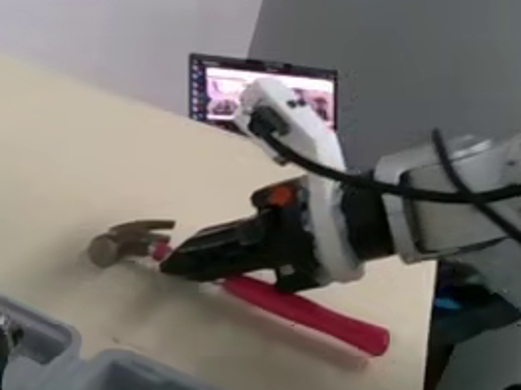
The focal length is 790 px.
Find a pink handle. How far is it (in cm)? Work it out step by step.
Location: (364, 335)
Endpoints: (224, 281), (389, 346)
Span in pixels = sqrt((389 - 224)^2 + (346 - 281)^2) = 177 px
Real span ≈ 9.9 cm
Distance = focal length * real span / span in pixels = 790 * 9.9 / 177 = 44.2 cm
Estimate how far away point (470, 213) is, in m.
0.380
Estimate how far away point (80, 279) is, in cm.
43.5
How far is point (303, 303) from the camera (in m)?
0.439
